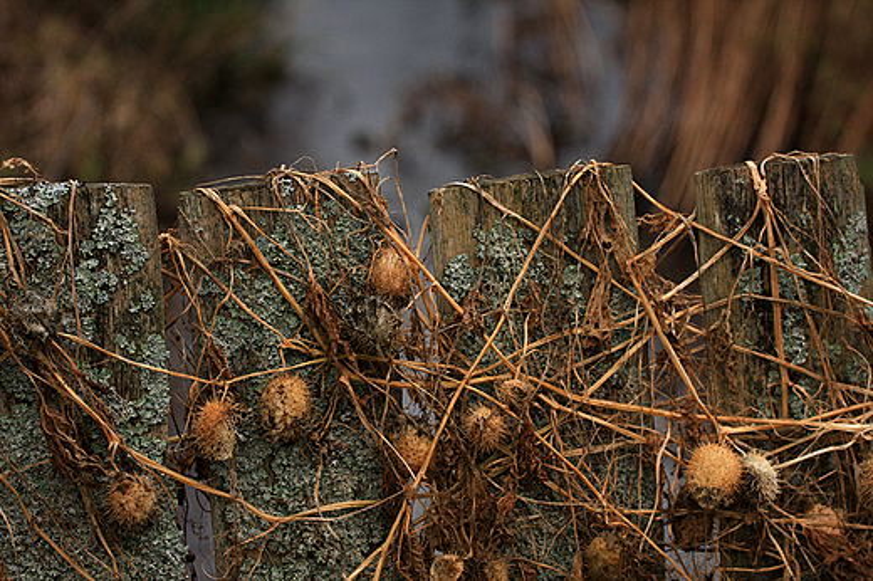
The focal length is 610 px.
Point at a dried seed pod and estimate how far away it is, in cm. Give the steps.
Position in the image: (284, 407)
Endpoints: (274, 440), (292, 375)
Size in the image = √((292 − 274)² + (440 − 375)²) = 67 px
True size ≈ 3.9 cm
Distance from the camera = focal length × true size ÷ size in the image = 610 × 3.9 ÷ 67 = 35.5 cm
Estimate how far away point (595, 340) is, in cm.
38.7
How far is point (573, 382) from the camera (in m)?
0.387
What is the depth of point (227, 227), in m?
0.368
